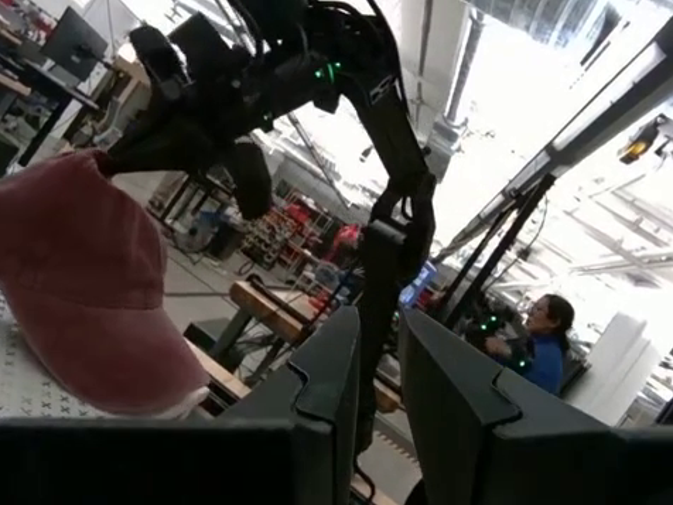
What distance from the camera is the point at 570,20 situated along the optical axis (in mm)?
2493

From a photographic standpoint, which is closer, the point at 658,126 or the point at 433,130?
the point at 658,126

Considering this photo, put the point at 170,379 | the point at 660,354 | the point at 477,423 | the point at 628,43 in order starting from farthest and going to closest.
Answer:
the point at 660,354 → the point at 628,43 → the point at 170,379 → the point at 477,423

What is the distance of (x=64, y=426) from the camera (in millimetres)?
34

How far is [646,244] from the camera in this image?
12.818 feet

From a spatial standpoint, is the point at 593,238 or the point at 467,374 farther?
the point at 593,238

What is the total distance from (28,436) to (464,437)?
0.053 m

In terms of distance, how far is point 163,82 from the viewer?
0.375 meters

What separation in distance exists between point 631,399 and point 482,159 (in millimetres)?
2512

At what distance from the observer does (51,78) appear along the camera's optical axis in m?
3.433

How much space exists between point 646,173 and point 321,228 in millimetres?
2957

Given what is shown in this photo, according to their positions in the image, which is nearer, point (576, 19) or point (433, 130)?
point (576, 19)

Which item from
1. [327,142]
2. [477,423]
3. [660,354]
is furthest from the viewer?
[327,142]

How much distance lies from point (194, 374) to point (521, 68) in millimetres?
3365

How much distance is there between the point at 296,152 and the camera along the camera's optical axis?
5.039 m

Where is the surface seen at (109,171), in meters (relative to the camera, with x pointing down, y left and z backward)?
(-0.065, 0.184, -0.368)

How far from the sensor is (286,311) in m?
1.830

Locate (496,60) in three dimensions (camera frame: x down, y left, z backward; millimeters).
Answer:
(-1360, -1133, -3227)

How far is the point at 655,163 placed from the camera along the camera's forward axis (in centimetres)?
291.5

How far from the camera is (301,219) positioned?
501.2 cm

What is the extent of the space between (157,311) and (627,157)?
325.2 centimetres

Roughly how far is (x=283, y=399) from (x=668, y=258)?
4.517 meters

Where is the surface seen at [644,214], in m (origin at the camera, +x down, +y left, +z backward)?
(-0.308, -2.470, -3.648)
